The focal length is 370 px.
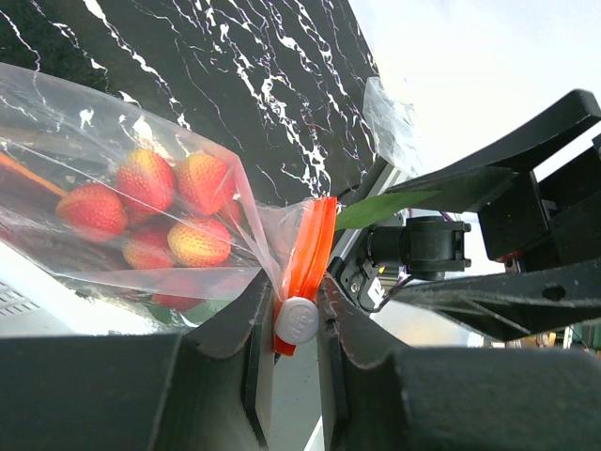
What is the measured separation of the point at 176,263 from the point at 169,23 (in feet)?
0.877

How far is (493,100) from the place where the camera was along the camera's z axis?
2.074 feet

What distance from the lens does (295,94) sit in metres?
0.485

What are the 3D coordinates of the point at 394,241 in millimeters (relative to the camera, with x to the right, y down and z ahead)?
(136, 19, 534)

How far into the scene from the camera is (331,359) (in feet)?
0.257

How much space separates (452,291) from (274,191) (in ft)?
0.973

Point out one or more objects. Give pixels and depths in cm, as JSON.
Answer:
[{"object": "bag", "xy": [84, 103], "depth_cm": 29.7}, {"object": "small white slider", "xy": [299, 321], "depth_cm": 11.6}, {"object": "food", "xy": [146, 178], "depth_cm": 21.6}]

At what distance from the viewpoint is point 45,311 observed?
8.18 inches

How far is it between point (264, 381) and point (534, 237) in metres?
0.194

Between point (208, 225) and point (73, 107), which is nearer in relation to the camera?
point (208, 225)

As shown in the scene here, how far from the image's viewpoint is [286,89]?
475 millimetres

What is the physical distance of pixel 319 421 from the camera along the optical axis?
0.494m

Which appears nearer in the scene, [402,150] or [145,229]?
[145,229]

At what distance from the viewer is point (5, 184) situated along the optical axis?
0.246 meters

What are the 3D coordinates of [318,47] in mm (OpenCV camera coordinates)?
(24, -261, 523)

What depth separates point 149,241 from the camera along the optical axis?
0.753 feet

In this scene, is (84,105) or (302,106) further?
(302,106)

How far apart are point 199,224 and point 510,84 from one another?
60.5 cm
